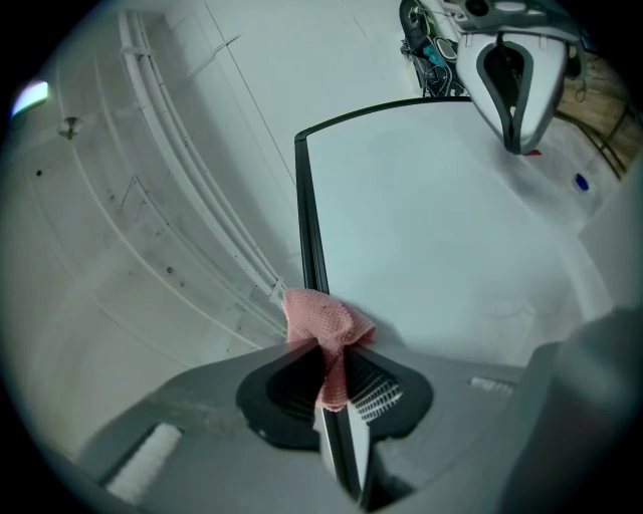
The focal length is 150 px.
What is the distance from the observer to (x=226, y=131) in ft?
3.359

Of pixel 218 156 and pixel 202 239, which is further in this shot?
pixel 202 239

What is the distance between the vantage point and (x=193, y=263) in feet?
4.168

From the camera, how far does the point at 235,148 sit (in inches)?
44.89

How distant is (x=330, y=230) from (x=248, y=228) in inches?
77.43

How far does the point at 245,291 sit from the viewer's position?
204.1 centimetres

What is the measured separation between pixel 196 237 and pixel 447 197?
7.112 feet

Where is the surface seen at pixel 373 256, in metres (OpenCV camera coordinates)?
(0.039, -0.003, 0.123)

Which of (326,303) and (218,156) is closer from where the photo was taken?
(326,303)

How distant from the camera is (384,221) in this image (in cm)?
12.8

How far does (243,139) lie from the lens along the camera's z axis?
108.8 centimetres

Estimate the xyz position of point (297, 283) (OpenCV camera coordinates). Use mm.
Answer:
(-461, 385, 2435)

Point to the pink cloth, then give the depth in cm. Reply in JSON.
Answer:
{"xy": [325, 324], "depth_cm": 9.6}

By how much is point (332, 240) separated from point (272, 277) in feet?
5.613

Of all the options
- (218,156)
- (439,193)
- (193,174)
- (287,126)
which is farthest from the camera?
(218,156)

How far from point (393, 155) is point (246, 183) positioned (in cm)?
169.8

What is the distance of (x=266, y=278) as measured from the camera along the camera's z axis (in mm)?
1634

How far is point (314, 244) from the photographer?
0.137 metres
